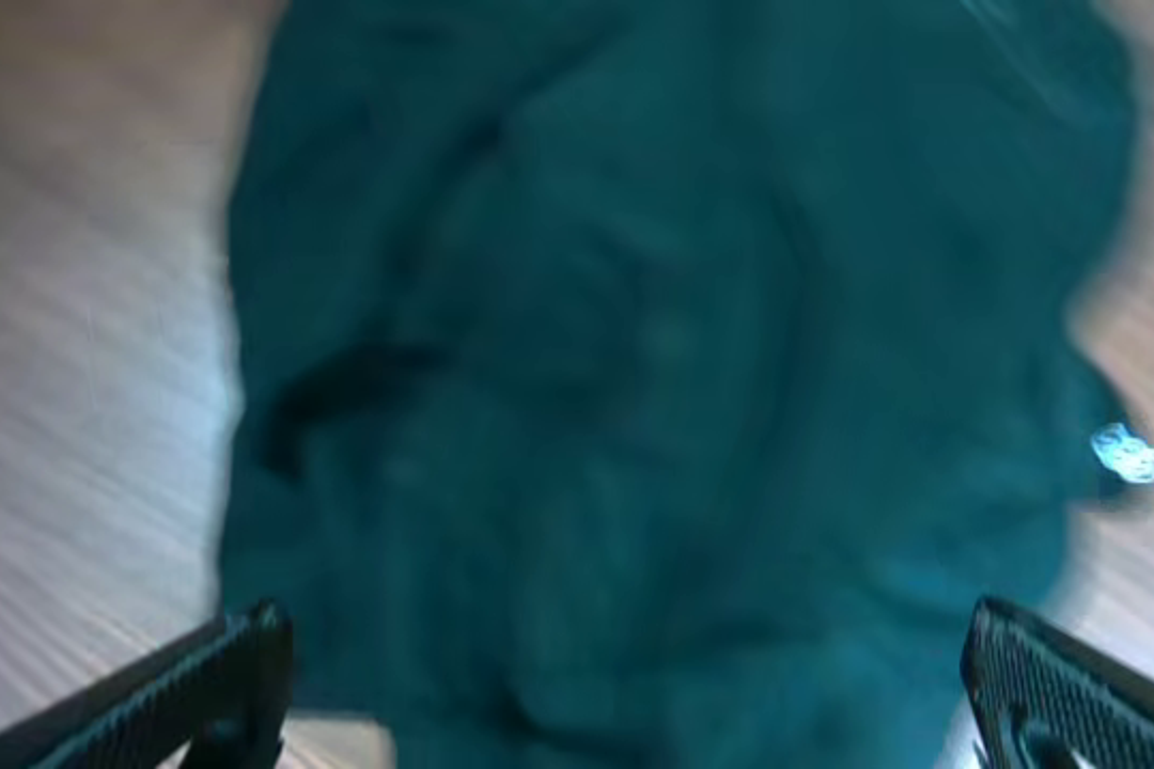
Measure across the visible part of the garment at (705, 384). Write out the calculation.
Physical size ≈ 38.6 cm
Endpoints: (242, 384), (1105, 384)
Apparent size = 1105 − 242 = 863 px
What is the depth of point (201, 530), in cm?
27.2
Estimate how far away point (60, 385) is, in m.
0.272
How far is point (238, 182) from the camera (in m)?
0.294
